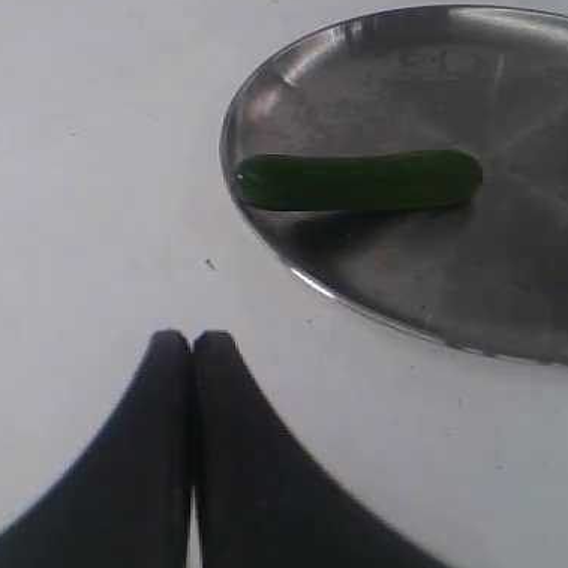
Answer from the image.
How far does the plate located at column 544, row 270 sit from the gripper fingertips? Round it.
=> 9 inches.
